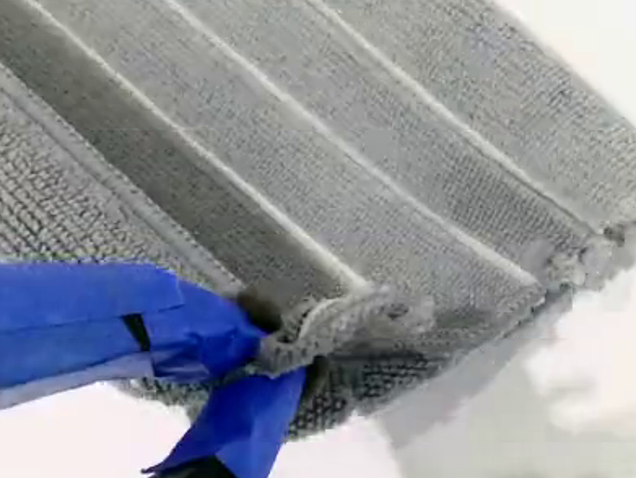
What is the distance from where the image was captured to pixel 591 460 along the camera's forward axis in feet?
0.585

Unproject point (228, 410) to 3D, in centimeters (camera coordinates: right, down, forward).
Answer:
(-1.5, 2.9, 12.4)

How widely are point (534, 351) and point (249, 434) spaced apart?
0.090m

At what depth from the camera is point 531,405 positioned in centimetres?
18.2

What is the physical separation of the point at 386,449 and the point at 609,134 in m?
0.102

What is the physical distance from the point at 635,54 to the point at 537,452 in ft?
0.323

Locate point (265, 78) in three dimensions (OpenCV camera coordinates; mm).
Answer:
(-14, -42, 196)

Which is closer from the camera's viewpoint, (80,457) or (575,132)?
(575,132)

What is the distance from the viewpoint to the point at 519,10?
171 millimetres

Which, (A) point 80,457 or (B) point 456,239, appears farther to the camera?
(A) point 80,457

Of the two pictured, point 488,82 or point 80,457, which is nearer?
point 488,82

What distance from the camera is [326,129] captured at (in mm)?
191

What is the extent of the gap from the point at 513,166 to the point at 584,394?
5.8cm

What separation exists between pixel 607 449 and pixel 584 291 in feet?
0.132

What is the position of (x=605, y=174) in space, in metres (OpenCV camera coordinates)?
(0.066, -0.015, 0.167)

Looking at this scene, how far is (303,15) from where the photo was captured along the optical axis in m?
0.196

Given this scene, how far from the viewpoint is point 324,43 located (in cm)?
19.4

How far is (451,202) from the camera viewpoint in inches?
7.17

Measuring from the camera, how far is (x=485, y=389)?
0.187m

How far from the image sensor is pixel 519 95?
179 mm

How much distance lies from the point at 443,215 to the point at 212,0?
0.084m
